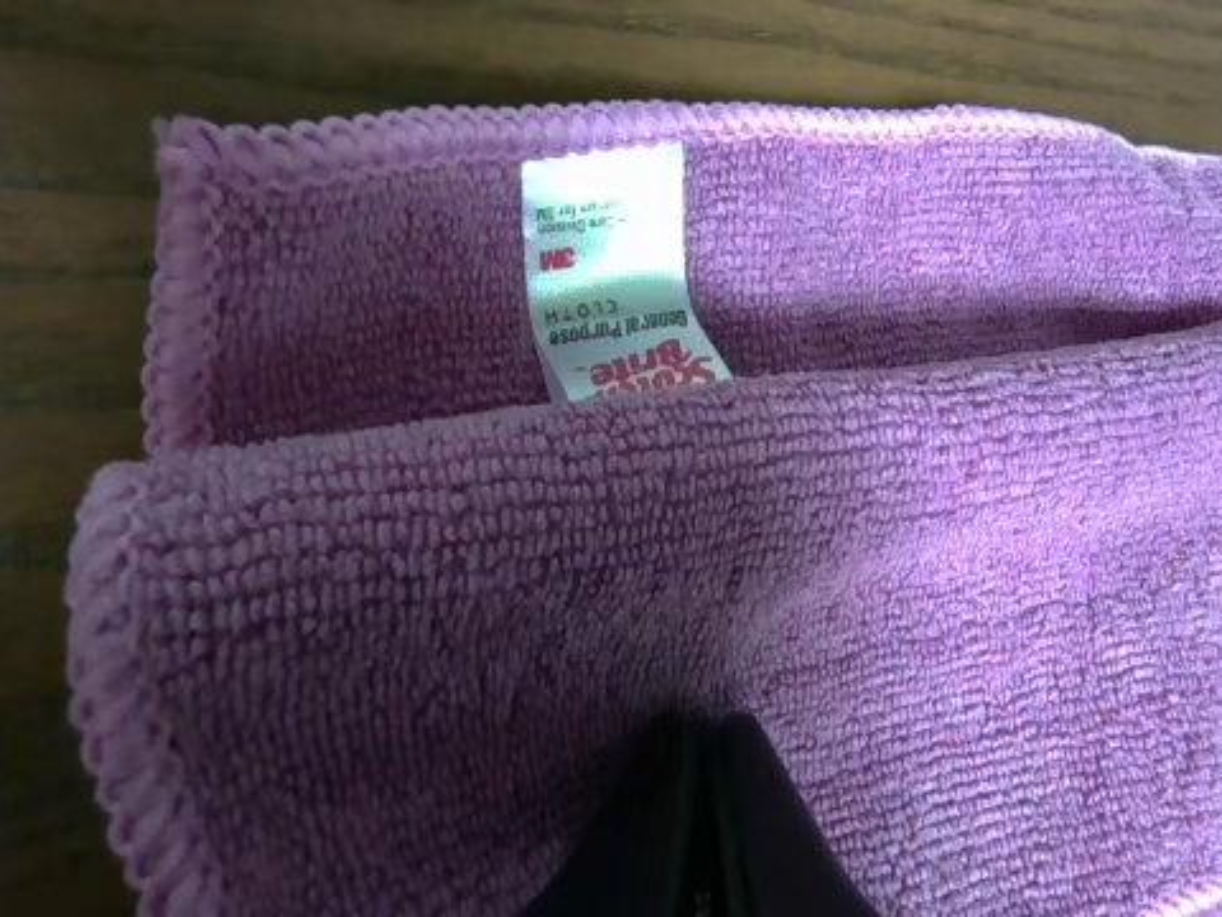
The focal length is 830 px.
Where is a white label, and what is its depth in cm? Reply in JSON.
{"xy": [619, 332], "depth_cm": 9.8}
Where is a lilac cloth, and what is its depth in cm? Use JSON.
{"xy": [1083, 584], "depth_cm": 11.4}
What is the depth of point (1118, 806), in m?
0.11
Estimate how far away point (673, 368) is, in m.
0.10
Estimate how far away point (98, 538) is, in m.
0.07
